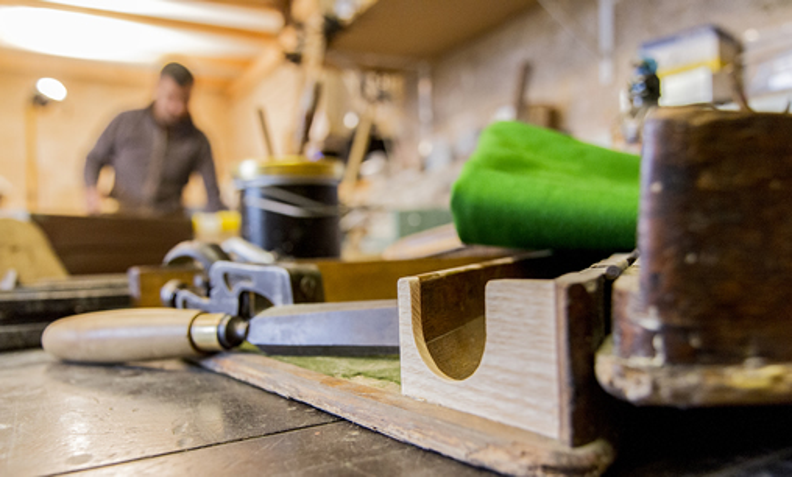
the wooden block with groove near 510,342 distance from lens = 44 centimeters
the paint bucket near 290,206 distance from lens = 110 centimeters
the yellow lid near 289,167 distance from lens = 110 centimeters
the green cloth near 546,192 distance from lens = 62 centimeters
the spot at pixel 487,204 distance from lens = 63 centimeters
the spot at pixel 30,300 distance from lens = 87 centimeters
